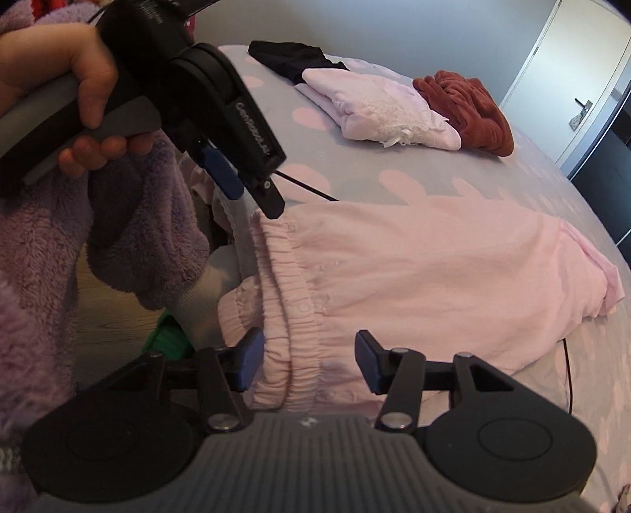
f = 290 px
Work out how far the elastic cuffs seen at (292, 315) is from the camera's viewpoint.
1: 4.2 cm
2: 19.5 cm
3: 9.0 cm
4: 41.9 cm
2
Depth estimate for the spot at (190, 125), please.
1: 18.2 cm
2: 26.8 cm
1
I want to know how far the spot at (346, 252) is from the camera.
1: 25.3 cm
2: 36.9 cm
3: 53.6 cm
1
